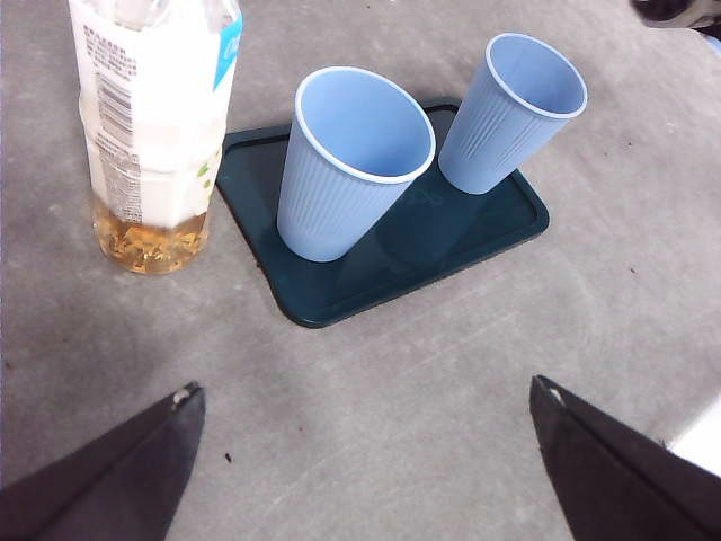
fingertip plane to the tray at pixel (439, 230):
11.9 inches
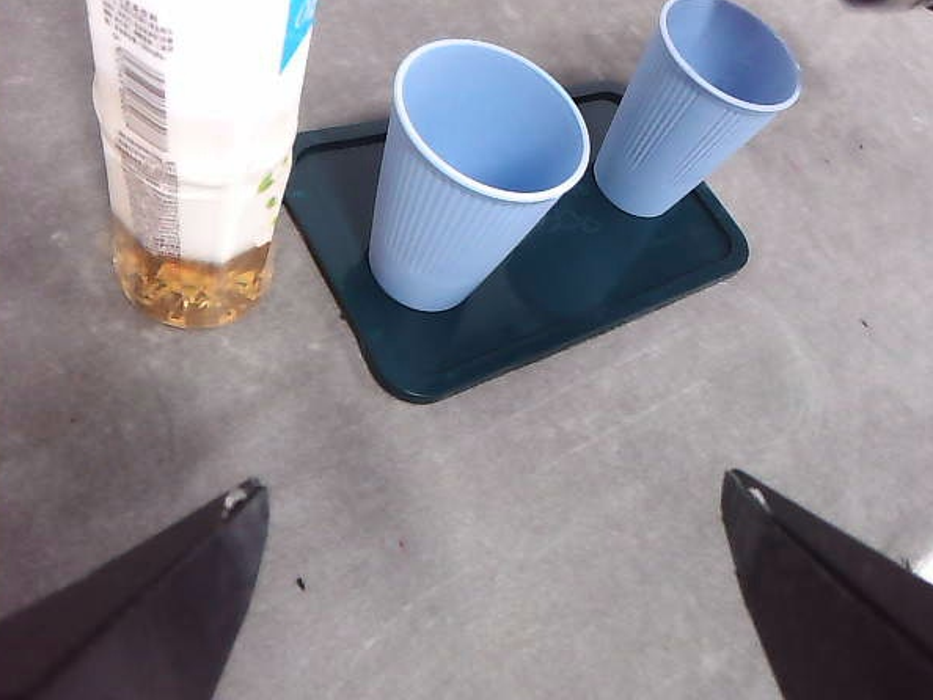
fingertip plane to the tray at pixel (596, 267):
11.9 inches
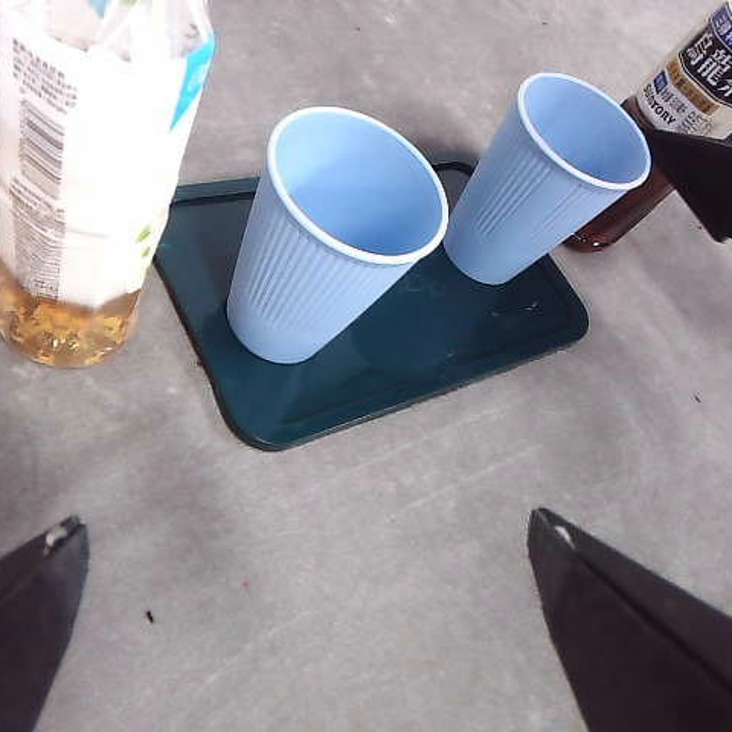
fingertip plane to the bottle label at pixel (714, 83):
12.6 inches
